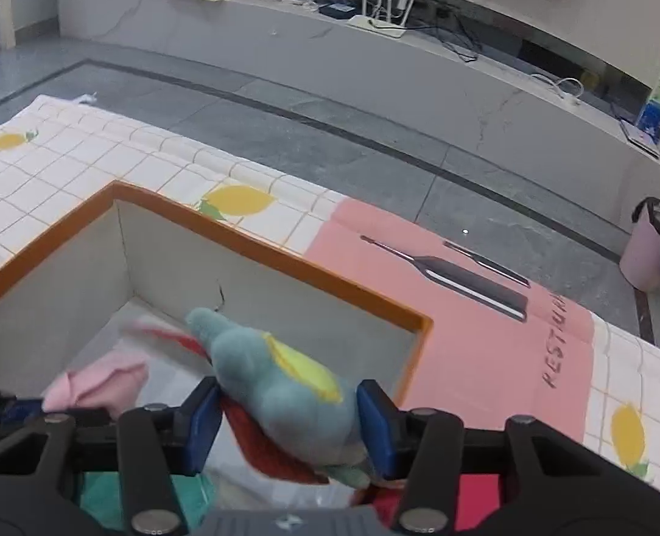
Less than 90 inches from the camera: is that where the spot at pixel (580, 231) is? yes
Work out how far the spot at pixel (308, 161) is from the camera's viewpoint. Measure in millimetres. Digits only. 1285
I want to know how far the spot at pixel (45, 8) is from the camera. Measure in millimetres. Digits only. 1779
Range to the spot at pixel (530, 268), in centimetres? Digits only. 113.8
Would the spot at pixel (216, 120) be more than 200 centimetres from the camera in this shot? no
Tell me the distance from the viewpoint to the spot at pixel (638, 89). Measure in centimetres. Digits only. 132.1
